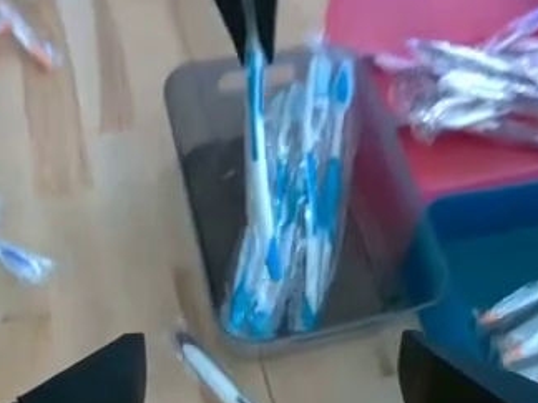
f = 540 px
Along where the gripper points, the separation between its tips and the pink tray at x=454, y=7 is 0.391 metres.
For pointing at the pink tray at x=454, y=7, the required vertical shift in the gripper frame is up.
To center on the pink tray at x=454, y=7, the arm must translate right.
